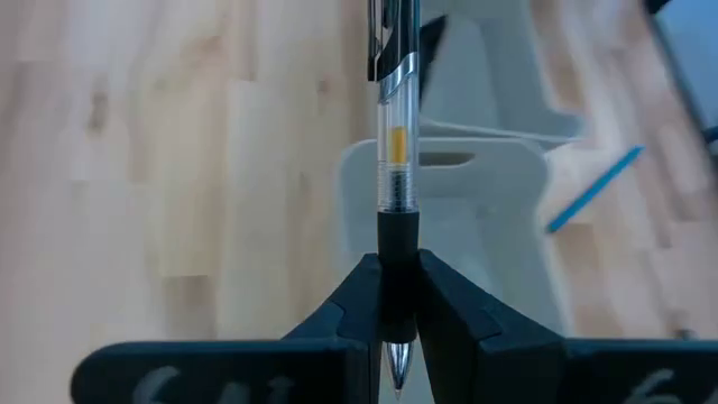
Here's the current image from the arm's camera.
Does the pen at (x=395, y=157) sit beyond the 20 centimeters mark from the camera? Return a boolean.
Answer: False
Camera-wise, the spot at pixel (x=77, y=38) or the spot at pixel (x=524, y=52), which is closer?
Answer: spot at pixel (x=77, y=38)
Is the spot at pixel (x=270, y=178) or is the spot at pixel (x=342, y=95) the farther one from the camera?
Answer: spot at pixel (x=342, y=95)
What distance is the spot at pixel (x=137, y=300) from the camera at? (Unit: centimeters) Number only.
Answer: 21.4
Of the two, the spot at pixel (x=504, y=250) and the spot at pixel (x=420, y=322), which is closest to the camera?
Answer: spot at pixel (x=420, y=322)
Distance of the pen at (x=395, y=157) relative to the spot at pixel (x=420, y=322)? (Unit: centimeters) Number only.
Answer: 4.4
If you stretched a string from the spot at pixel (x=77, y=38) straight to the spot at pixel (x=137, y=300), how long would it be? (Unit: centimeters) Number only.
Answer: 19.8
